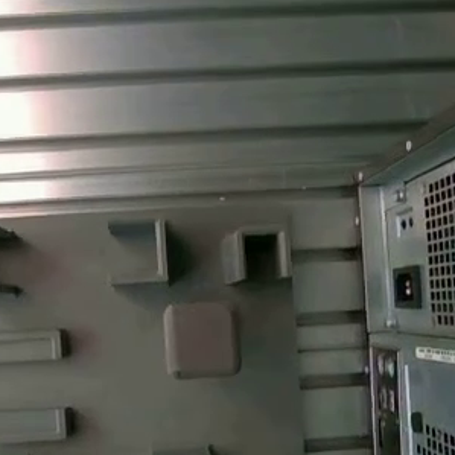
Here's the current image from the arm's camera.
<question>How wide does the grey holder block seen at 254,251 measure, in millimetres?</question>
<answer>I'd put it at 40 millimetres.</answer>
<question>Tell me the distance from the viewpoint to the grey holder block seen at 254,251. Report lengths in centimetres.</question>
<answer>Its depth is about 36.0 centimetres.</answer>
